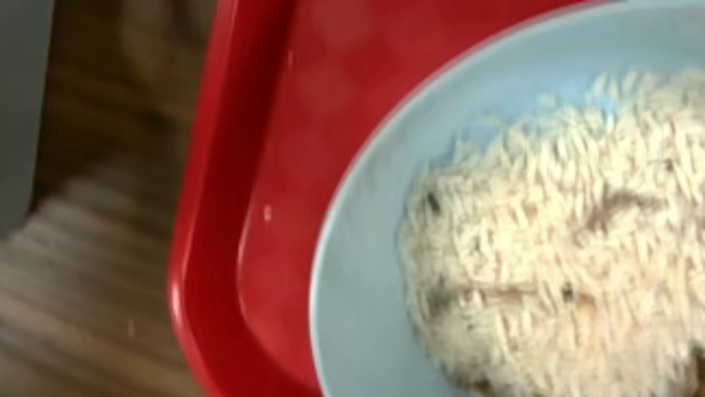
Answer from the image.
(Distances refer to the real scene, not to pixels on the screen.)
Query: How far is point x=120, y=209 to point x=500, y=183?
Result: 4.1 inches.
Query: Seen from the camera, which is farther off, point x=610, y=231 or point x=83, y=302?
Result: Point x=83, y=302.
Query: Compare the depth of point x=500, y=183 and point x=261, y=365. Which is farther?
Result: Point x=261, y=365.
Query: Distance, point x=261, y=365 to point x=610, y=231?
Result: 3.8 inches.
